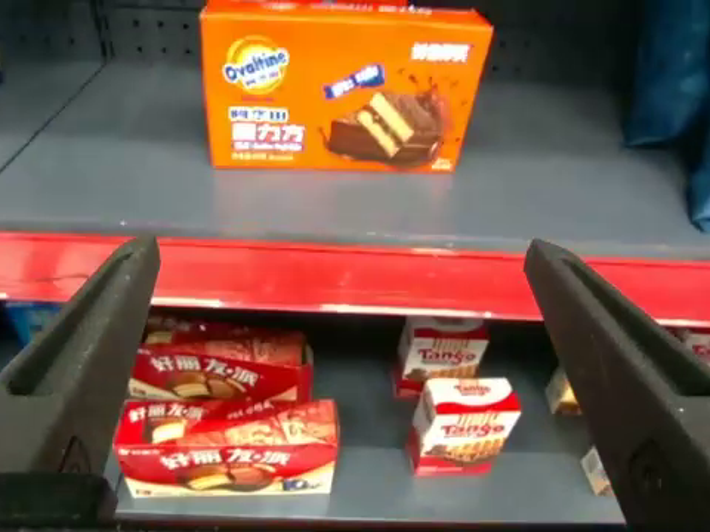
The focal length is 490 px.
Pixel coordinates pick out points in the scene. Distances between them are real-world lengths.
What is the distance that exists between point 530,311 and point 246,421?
32.0cm

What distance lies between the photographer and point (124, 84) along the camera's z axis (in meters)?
0.432

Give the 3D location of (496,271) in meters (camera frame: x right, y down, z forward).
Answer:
(0.083, 0.003, 0.299)

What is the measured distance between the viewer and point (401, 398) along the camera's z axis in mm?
669

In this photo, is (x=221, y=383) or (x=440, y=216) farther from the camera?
(x=221, y=383)

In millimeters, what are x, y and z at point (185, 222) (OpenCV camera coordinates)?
(-100, -26, 279)

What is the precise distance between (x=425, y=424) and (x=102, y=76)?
0.489 metres

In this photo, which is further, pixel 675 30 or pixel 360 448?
pixel 360 448

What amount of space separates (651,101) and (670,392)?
1.341 feet

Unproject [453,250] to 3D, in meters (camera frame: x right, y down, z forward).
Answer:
(0.057, -0.009, 0.292)

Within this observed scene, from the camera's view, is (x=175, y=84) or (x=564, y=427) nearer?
(x=175, y=84)

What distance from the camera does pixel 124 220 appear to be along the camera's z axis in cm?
27.6

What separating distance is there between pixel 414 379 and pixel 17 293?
0.488 metres

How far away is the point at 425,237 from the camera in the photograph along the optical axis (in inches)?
11.44

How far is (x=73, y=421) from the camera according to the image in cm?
7.2

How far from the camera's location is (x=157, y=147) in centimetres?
34.9

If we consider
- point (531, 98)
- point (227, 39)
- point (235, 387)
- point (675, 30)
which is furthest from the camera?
point (235, 387)

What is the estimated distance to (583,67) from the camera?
517mm

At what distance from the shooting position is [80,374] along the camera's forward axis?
7.6cm

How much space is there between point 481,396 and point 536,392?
0.668 feet

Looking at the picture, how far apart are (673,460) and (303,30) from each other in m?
0.275

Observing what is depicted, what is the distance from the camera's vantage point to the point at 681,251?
0.311 m

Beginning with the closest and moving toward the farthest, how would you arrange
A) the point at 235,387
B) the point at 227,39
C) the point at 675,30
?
the point at 227,39 → the point at 675,30 → the point at 235,387
